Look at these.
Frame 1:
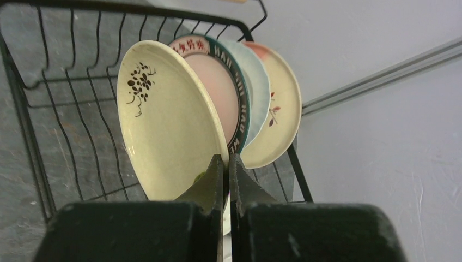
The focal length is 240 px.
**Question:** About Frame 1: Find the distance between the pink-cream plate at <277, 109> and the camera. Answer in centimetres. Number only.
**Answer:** 36.5

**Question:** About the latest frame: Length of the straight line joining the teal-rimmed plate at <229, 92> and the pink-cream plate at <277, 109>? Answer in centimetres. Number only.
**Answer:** 9.7

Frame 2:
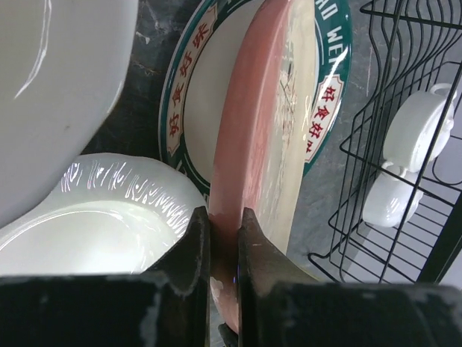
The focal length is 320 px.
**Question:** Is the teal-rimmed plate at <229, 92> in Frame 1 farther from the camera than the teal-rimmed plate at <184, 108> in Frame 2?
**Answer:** Yes.

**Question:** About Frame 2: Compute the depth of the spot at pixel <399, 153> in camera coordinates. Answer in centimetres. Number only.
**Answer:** 42.9

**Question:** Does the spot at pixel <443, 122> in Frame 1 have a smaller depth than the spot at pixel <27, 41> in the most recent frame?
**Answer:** No.

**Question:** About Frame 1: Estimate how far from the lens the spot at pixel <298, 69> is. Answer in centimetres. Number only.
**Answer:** 59.3

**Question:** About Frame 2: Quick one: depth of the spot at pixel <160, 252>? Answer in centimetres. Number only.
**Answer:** 22.4

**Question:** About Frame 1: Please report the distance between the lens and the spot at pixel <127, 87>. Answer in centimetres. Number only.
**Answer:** 20.7

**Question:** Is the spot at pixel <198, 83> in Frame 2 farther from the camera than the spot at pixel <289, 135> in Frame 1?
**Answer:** No.

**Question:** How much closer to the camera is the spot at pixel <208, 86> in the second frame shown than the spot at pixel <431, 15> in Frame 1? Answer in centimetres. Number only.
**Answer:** 20.1

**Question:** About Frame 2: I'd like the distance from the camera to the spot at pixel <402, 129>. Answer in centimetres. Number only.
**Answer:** 41.8

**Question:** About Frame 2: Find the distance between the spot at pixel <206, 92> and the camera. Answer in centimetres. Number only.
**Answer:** 22.2

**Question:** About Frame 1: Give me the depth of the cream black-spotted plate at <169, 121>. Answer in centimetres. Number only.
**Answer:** 19.4

